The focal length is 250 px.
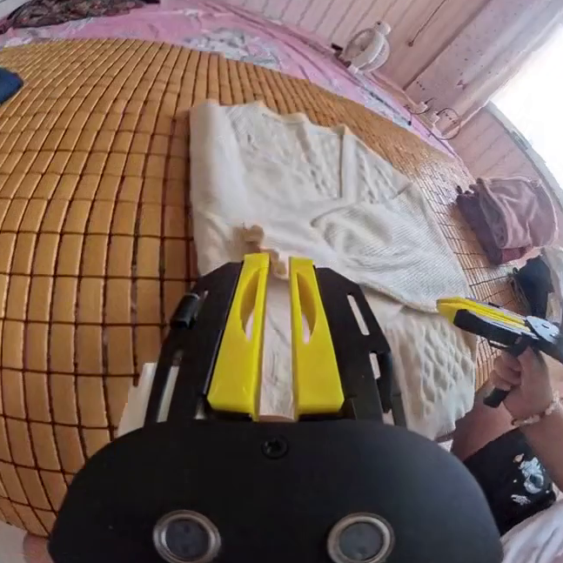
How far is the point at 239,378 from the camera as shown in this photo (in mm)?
69

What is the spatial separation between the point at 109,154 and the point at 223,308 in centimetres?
27.6

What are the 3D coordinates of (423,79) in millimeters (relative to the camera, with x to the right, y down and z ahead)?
(1242, -1699, 1431)

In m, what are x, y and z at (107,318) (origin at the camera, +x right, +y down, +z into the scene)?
(-0.141, 0.033, 0.170)

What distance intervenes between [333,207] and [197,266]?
21.9 cm

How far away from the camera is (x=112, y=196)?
20.7 cm

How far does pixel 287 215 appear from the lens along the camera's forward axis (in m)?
0.28

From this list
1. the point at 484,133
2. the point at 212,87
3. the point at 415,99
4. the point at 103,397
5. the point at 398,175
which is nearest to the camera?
the point at 103,397

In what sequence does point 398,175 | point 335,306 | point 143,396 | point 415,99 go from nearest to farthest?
point 143,396
point 335,306
point 398,175
point 415,99

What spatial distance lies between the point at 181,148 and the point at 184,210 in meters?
0.10

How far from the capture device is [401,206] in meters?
0.44

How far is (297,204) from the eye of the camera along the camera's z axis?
0.989ft

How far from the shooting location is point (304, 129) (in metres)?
0.40

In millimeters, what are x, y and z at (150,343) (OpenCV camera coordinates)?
(-106, 52, 180)

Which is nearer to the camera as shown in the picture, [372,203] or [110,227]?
[110,227]

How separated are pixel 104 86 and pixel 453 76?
2327 millimetres

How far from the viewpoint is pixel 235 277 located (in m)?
0.10

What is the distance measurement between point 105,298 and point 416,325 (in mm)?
363

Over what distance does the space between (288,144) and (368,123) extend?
0.42 metres

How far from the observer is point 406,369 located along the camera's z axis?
26.8 centimetres

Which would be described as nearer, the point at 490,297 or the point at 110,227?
the point at 110,227

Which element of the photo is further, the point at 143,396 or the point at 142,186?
the point at 142,186

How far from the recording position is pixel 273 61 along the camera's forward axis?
55.5cm
